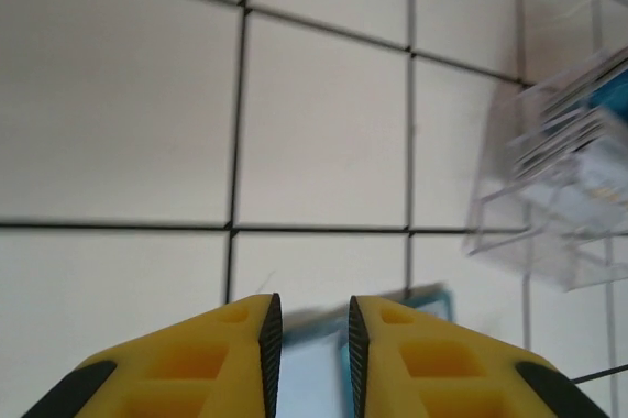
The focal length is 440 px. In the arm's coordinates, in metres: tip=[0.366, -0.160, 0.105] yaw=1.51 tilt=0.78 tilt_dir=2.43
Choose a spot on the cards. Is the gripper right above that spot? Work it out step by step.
Cards: pixel (597, 121)
Where the gripper would land: (191, 268)
Error right in the image ≈ 0.187 m
Error up in the image ≈ 0.068 m
Image right, in the arm's axes = (cos(yaw), sin(yaw)) = (cos(1.51), sin(1.51)) = (0.061, 0.998)
Image up, in the arm's axes = (-sin(yaw), cos(yaw)) = (-0.998, 0.061)
Move = error right × image right + error up × image up = 0.187 × (0.061, 0.998) + 0.068 × (-0.998, 0.061) = (-0.056, 0.191) m
Target = tip + move = (0.366, -0.160) + (-0.056, 0.191) = (0.310, 0.031) m
Distance to move = √((-0.056)² + 0.191²) = 0.199 m
Lined up (within 0.02 m)? 0.199 ≥ 0.02, so no
